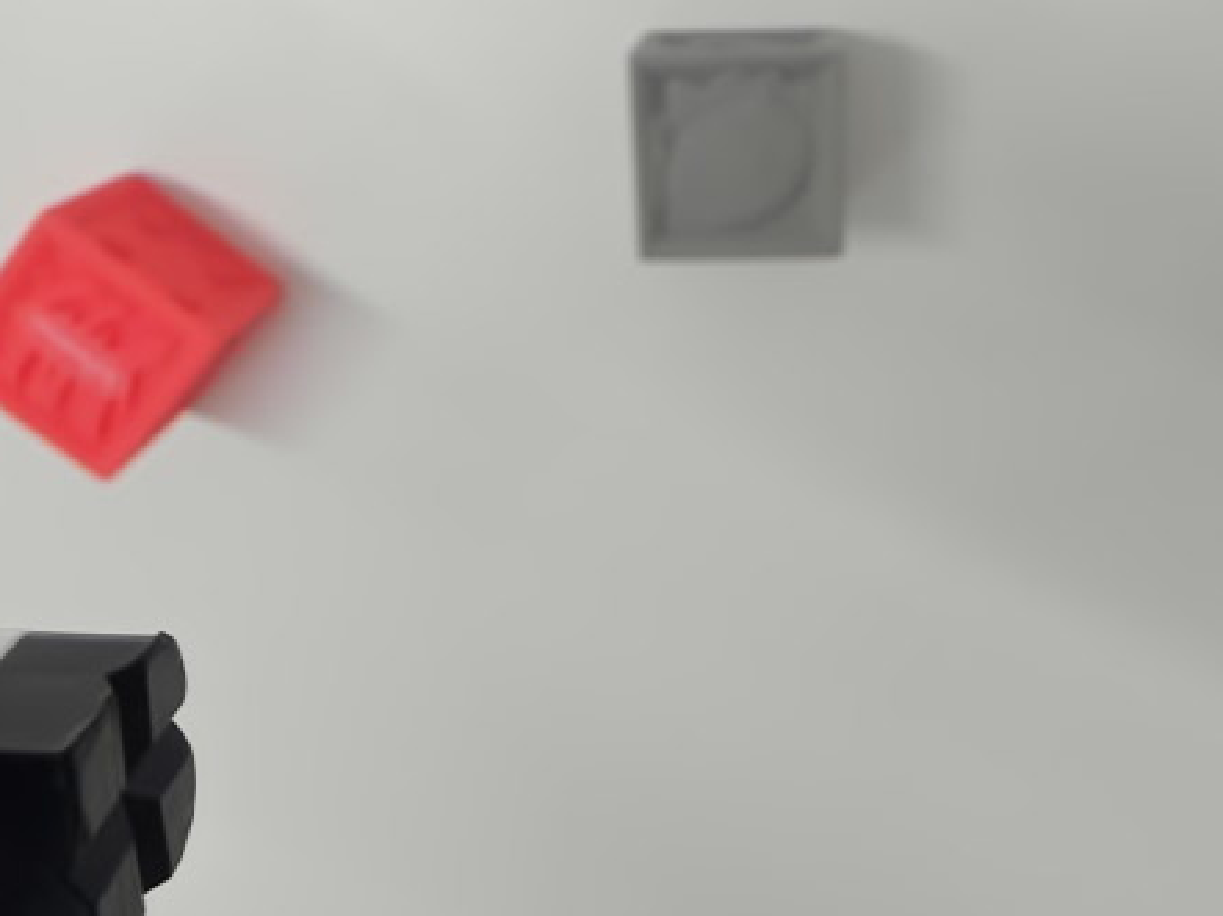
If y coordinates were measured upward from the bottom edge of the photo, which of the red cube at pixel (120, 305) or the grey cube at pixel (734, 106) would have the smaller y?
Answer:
The red cube
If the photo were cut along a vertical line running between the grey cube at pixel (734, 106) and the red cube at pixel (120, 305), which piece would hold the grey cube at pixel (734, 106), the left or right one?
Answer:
Right
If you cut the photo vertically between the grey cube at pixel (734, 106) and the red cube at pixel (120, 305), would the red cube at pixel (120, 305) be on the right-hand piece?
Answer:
No
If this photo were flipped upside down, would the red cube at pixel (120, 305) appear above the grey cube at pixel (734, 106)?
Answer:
Yes
